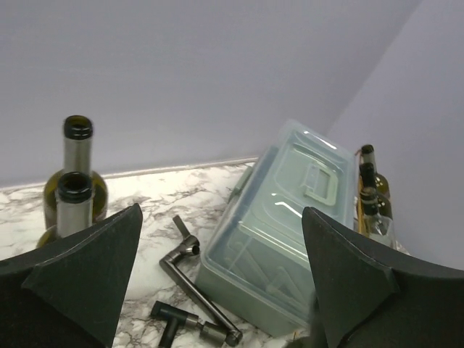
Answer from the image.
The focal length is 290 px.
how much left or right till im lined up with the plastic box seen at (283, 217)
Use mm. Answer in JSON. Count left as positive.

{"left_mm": -80}

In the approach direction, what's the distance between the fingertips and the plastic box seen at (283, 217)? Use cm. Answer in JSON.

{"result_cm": 14.4}

